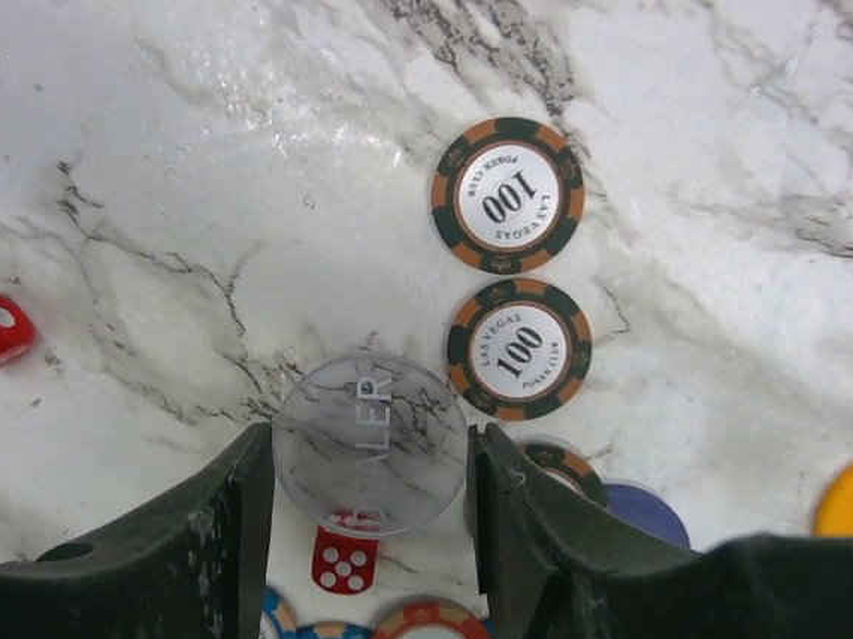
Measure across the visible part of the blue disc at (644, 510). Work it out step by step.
Real span ≈ 2.7 cm
Edges: (608, 492), (686, 531)
Span in pixels = √((686 − 608)² + (531 − 492)²) = 87 px
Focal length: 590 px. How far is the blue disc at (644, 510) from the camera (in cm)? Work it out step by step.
Distance = focal length × real span ÷ span in pixels = 590 × 2.7 ÷ 87 = 18.3 cm
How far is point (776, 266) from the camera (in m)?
0.158
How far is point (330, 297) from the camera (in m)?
0.162
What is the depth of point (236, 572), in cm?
9.4
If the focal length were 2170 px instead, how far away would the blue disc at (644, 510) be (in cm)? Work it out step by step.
Distance = focal length × real span ÷ span in pixels = 2170 × 2.7 ÷ 87 = 67.3 cm
